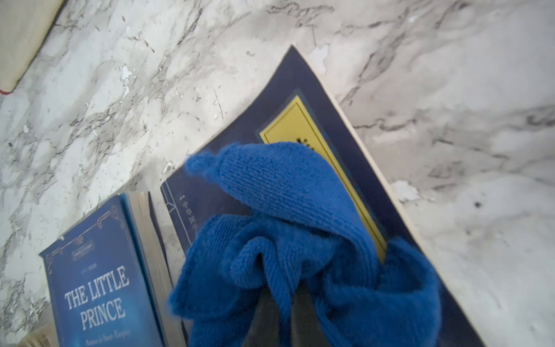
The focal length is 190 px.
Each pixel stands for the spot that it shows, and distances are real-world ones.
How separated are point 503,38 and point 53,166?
1.184 feet

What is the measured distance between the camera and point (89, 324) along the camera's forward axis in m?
0.16

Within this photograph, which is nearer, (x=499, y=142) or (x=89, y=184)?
(x=499, y=142)

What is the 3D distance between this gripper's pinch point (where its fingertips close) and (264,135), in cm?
7.2

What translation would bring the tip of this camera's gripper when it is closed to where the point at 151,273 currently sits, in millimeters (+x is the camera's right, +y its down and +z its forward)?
(-88, 14, 37)

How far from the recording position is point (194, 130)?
0.14m

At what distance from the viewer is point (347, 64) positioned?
0.10 meters

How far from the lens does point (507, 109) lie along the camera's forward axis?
0.08 m

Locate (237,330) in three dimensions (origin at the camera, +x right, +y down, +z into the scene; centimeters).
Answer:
(-1.6, 5.6, 7.4)

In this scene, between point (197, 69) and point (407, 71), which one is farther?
point (197, 69)

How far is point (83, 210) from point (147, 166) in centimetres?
9.5

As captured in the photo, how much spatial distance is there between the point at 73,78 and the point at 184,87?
0.15 metres

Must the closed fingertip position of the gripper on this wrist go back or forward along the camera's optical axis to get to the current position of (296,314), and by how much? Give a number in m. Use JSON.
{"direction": "back", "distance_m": 0.036}

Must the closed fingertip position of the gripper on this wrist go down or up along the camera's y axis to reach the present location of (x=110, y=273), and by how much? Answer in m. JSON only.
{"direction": "down", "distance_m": 0.020}

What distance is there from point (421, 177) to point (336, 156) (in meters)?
0.04

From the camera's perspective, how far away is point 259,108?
4.69 inches

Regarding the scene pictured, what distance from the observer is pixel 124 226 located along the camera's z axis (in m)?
0.13

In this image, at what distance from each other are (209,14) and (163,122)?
3.15 inches

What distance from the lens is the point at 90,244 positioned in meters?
0.15

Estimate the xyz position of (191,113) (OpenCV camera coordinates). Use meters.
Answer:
(-0.063, -0.040, 0.141)

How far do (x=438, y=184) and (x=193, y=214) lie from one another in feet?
0.46

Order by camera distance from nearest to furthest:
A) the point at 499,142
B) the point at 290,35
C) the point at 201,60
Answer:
the point at 499,142
the point at 290,35
the point at 201,60

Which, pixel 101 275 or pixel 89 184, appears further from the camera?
pixel 89 184

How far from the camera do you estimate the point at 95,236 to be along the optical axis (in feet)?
0.49

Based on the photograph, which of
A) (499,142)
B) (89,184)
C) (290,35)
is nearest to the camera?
(499,142)

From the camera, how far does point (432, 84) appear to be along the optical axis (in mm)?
91

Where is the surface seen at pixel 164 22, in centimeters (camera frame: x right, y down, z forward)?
(-8.9, -11.0, 15.2)
